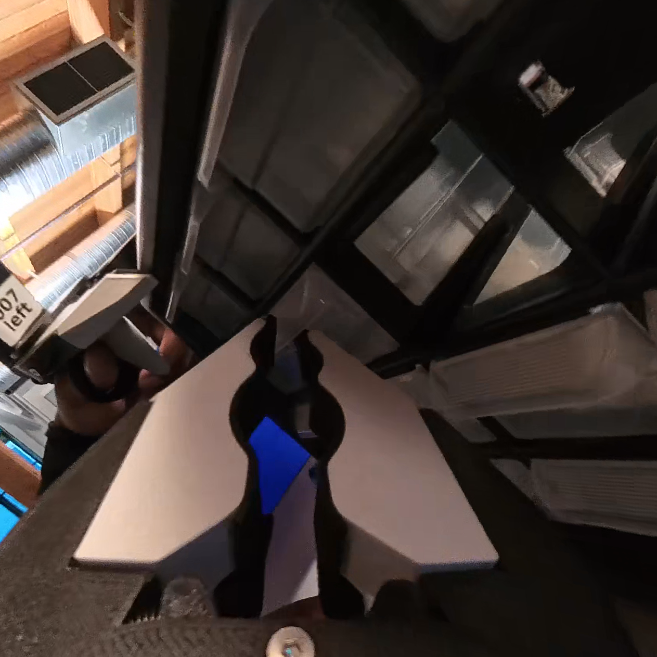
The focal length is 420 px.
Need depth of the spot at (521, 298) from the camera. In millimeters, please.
Its depth is about 104 millimeters.

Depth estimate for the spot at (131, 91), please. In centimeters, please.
Its depth is about 265.0 centimeters.

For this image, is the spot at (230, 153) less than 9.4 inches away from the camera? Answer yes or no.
Yes.

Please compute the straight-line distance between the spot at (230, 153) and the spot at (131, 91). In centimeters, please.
Just about 314.9 centimeters.

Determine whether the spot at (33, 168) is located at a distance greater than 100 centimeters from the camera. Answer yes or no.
Yes.

